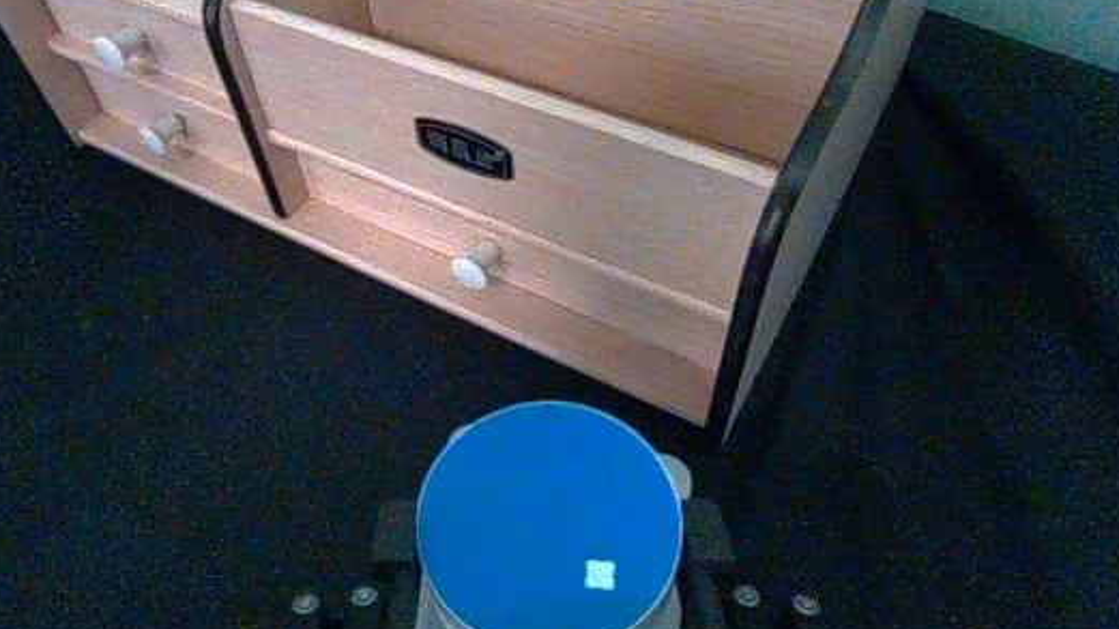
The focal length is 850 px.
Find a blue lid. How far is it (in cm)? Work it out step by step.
Pixel: (550, 512)
Edges: (417, 529), (681, 529)
Size in pixels = 681 - 417 = 264 px
Actual size ~ 4.4 cm
Depth = focal length * actual size / size in pixels = 850 * 4.4 / 264 = 14.2 cm
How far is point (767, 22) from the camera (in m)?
0.215
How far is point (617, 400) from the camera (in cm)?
25.0
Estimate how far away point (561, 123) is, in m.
0.199
